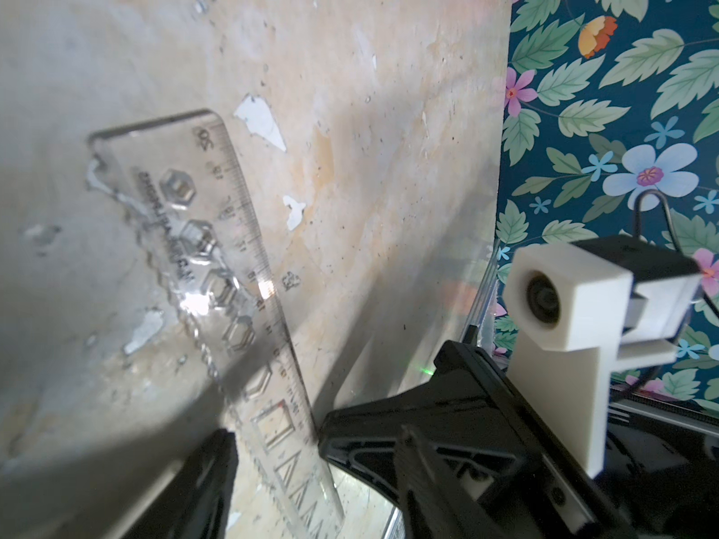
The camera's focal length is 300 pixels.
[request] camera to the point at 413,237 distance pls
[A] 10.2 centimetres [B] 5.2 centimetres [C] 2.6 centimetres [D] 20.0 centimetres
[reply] [D]
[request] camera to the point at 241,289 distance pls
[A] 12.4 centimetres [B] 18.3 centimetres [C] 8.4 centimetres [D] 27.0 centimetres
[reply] [C]
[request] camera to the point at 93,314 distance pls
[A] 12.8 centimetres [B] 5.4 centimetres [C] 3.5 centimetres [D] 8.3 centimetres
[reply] [B]
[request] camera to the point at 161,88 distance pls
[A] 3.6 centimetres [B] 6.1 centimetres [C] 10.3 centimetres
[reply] [B]
